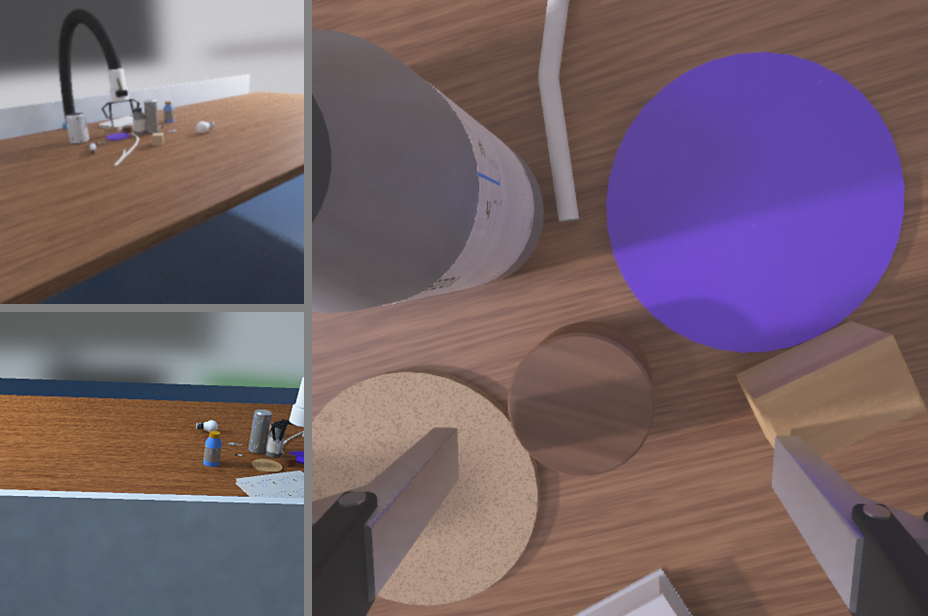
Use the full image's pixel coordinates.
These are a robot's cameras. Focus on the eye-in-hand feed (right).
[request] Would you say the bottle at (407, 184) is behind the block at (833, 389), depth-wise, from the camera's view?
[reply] No.
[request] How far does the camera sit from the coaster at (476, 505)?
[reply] Roughly 6.5 inches.
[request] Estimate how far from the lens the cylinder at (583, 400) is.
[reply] Roughly 5.4 inches.
